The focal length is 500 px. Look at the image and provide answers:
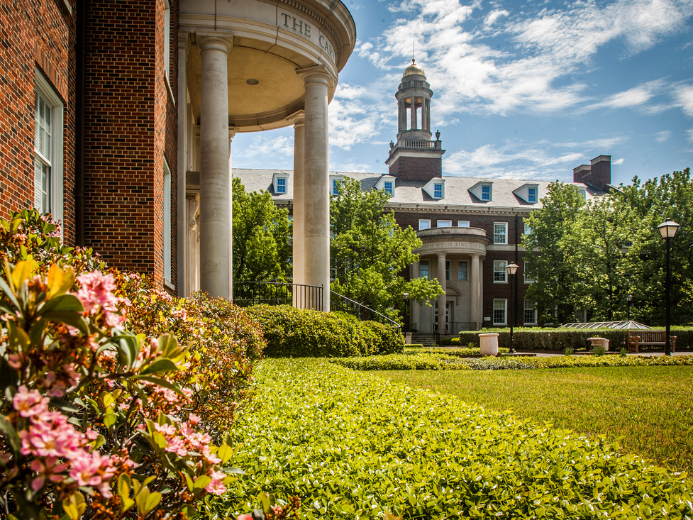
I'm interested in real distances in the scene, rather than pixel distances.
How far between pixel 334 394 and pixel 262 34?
11051mm

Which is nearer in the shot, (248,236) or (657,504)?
(657,504)

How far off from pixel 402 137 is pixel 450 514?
46.9 m

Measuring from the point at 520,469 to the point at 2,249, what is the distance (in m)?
3.49

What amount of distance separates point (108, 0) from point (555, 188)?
36.7 meters

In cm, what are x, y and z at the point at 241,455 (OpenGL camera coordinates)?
(-76, -141, -360)

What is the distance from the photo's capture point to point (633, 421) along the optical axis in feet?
22.4

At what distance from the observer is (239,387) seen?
6.00 meters

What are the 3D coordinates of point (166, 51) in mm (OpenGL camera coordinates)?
(-4202, 4862, -11593)

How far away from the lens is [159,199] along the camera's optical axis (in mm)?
8401

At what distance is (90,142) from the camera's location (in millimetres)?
7620

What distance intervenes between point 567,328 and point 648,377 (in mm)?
18128

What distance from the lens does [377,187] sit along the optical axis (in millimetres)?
43967

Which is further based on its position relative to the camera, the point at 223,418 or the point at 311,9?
the point at 311,9

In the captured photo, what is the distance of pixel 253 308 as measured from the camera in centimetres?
1343

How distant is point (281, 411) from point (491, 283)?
40091 millimetres

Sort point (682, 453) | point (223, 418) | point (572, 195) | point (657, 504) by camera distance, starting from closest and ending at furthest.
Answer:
point (657, 504), point (223, 418), point (682, 453), point (572, 195)

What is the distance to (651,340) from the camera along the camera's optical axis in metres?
22.9

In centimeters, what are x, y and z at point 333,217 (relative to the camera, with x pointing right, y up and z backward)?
(-90, 281, -3308)

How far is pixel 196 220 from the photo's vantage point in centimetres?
1841

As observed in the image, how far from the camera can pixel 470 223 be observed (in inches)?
1732

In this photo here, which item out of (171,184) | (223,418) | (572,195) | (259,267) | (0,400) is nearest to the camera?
(0,400)

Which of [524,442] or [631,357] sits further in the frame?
[631,357]
